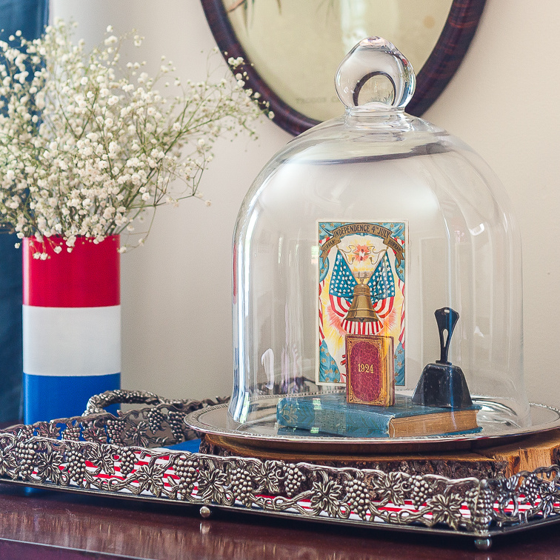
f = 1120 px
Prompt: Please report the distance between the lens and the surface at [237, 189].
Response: approx. 131.0 centimetres

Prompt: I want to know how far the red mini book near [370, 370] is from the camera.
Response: approx. 91.0 centimetres

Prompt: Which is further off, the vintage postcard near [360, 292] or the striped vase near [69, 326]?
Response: the striped vase

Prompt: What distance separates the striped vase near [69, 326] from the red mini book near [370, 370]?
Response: approx. 40.1 centimetres

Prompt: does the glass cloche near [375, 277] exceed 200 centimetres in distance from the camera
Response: no

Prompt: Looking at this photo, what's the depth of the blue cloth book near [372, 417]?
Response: approx. 88.3 centimetres

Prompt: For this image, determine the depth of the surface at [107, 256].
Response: approx. 120.5 centimetres

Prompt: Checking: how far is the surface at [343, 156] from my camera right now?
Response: approx. 96.3 centimetres

